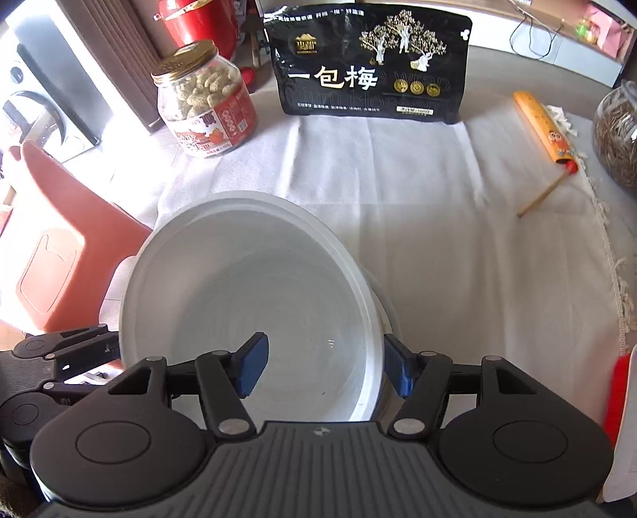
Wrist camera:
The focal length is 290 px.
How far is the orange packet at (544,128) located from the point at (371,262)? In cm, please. 34.3 cm
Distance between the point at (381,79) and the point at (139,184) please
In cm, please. 102.3 cm
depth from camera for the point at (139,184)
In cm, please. 96.4 cm
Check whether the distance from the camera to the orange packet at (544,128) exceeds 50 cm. nope
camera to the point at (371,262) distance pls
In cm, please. 28.6 cm
